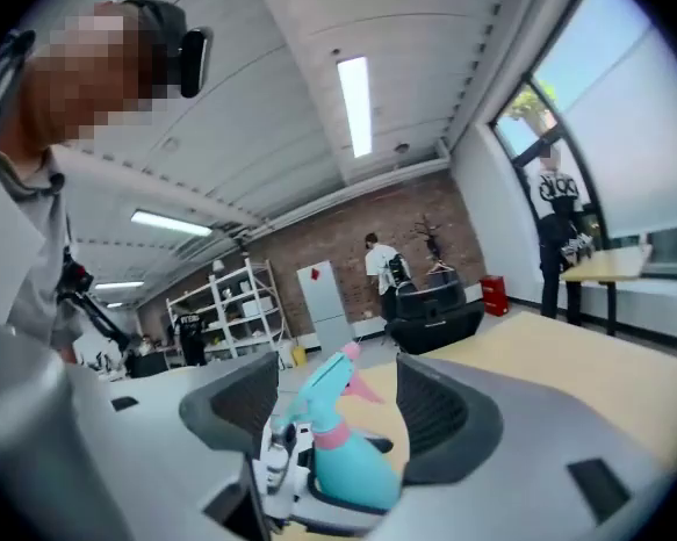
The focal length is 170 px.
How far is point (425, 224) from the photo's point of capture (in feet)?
9.249

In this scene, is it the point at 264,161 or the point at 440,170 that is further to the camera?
the point at 440,170

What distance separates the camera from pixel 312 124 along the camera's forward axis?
1.656m

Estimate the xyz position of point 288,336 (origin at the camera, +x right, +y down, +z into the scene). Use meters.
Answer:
(-0.979, 1.297, 3.301)

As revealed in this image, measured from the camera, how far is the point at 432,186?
290.9 cm

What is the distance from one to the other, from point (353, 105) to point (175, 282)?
583.9 cm

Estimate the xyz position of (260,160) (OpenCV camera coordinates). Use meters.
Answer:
(-0.990, -1.411, 1.940)

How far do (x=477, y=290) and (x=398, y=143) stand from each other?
9.236 feet

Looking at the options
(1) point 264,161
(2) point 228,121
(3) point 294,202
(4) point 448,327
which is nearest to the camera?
(4) point 448,327

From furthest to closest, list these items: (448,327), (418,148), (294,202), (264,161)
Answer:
(294,202), (418,148), (264,161), (448,327)

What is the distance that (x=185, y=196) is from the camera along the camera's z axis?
1760 mm

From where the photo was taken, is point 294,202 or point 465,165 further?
point 294,202

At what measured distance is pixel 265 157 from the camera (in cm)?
190.9

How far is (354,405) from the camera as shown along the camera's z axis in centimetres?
53.7

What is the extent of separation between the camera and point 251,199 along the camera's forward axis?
8.758 ft

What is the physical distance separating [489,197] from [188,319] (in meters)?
5.494

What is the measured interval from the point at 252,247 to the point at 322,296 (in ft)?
6.658

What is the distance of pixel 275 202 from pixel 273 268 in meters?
1.301

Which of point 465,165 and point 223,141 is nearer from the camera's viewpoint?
point 223,141

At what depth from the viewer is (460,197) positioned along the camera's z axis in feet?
9.245

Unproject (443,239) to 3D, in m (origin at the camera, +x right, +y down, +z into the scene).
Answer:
(1.870, -0.548, 2.895)

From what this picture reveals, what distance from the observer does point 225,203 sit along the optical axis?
8.121 feet

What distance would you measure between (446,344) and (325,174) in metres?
2.878
